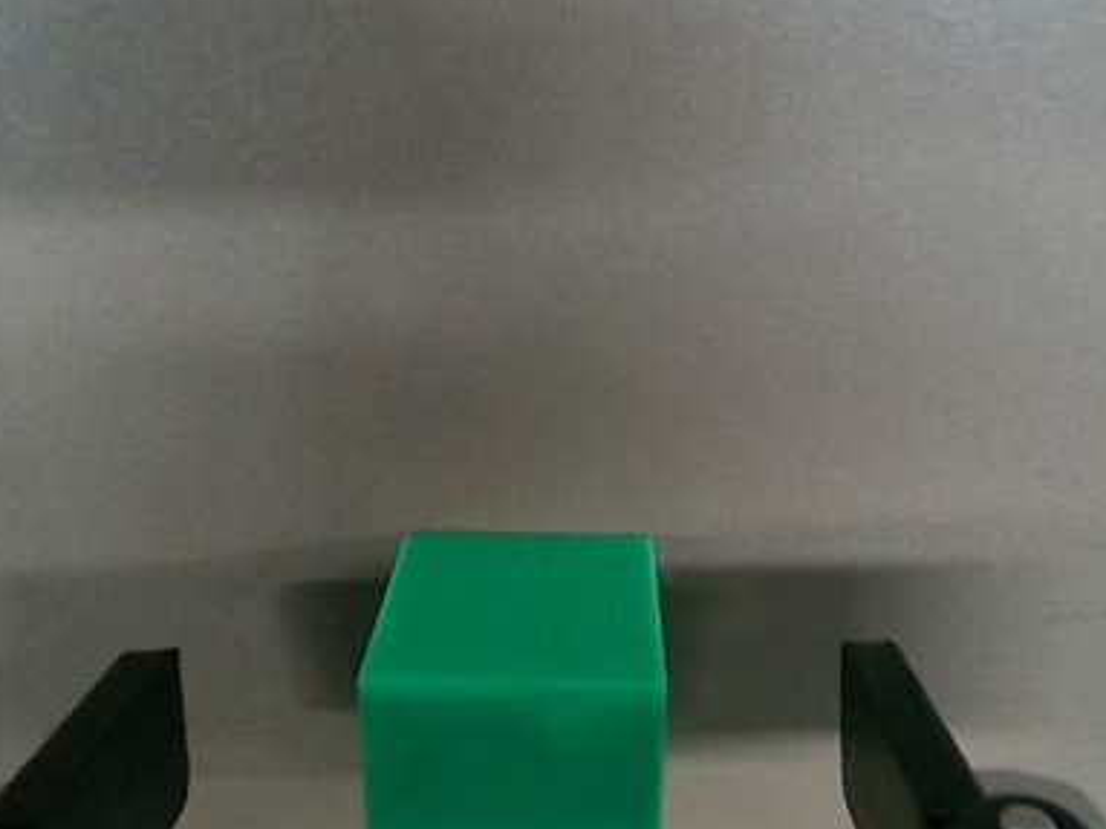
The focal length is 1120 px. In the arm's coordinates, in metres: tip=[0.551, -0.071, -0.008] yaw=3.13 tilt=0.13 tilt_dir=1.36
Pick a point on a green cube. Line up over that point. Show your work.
Green cube: pixel (512, 686)
Spot straight below the gripper: (514, 665)
Error right in the image ~ 0.003 m
Error up in the image ~ 0.021 m
Image right, in the arm's axes = (cos(yaw), sin(yaw)) = (cos(3.13), sin(3.13)) = (-1.000, 0.012)
Image up, in the arm's axes = (-sin(yaw), cos(yaw)) = (-0.012, -1.000)
Move = error right * image right + error up * image up = 0.003 * (-1.000, 0.012) + 0.021 * (-0.012, -1.000) = (-0.003, -0.021) m
New position = tip + move = (0.551, -0.071) + (-0.003, -0.021) = (0.548, -0.092) m
Length of the move = sqrt((-0.003)**2 + (-0.021)**2) = 0.021 m
Lined up to begin with (within 0.02 m)? 0.021 >= 0.02, so no
